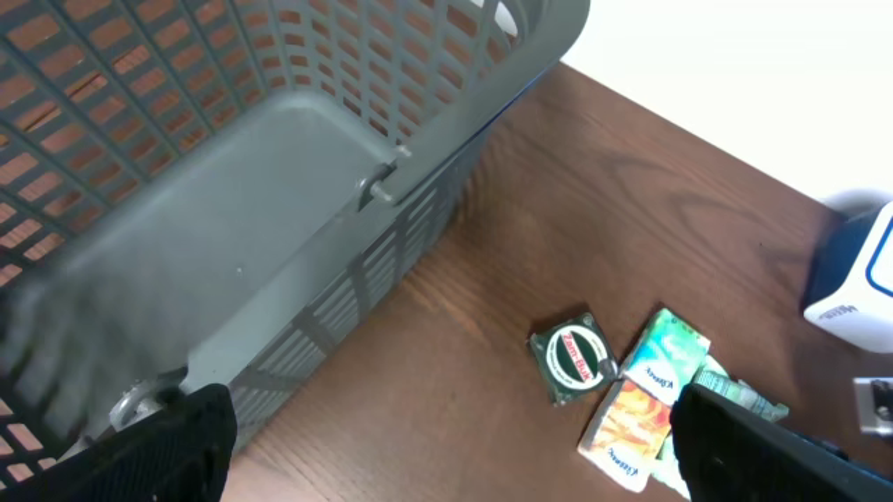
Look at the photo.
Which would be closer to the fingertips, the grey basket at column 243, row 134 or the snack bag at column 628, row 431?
The snack bag sits closer.

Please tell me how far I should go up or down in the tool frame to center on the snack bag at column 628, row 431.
Move 227 mm down.

